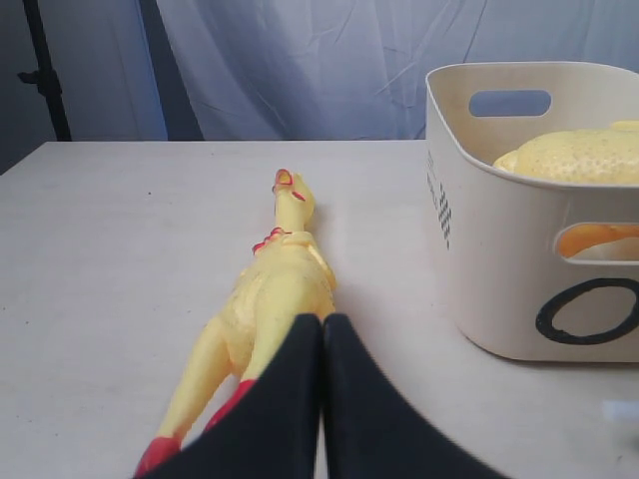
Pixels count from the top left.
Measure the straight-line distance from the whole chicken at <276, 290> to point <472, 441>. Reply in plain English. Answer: They're about 15 centimetres apart.
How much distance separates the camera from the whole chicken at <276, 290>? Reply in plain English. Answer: Looks like 30 centimetres.
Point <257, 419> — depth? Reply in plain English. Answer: Approximately 7 centimetres.
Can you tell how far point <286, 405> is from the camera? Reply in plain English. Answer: Roughly 8 centimetres from the viewpoint.
